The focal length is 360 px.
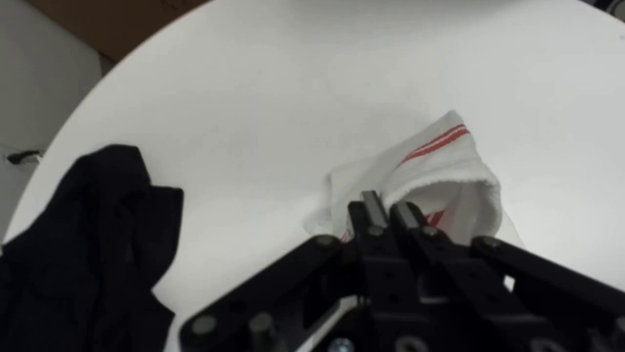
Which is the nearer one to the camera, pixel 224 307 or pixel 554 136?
pixel 224 307

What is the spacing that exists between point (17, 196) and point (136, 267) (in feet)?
2.339

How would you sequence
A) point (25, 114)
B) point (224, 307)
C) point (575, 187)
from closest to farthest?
point (224, 307)
point (575, 187)
point (25, 114)

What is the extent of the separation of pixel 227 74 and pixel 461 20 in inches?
12.59

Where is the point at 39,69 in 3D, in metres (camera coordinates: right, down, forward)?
(-0.949, -0.373, 1.240)

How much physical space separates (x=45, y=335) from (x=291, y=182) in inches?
12.82

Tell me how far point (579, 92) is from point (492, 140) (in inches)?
4.22

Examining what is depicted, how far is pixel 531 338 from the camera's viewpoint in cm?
7.5

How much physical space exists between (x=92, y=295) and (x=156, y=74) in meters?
0.320

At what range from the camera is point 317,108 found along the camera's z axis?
18.41 inches

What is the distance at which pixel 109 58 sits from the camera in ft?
5.734

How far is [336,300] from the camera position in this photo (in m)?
0.125

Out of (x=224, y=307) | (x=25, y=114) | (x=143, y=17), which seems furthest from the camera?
(x=143, y=17)

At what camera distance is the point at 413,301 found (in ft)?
0.289

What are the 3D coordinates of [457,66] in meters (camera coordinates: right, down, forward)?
(0.175, -0.137, 0.439)

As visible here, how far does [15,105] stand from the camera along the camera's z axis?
1060mm

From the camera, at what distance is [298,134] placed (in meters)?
0.464

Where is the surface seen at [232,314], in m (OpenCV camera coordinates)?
(-0.020, 0.034, 0.088)

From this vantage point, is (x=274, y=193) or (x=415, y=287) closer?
(x=415, y=287)

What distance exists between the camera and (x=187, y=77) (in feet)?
1.736

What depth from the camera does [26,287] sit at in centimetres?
43.0

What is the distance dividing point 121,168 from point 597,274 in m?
0.549

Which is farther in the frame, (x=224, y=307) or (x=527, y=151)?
(x=527, y=151)
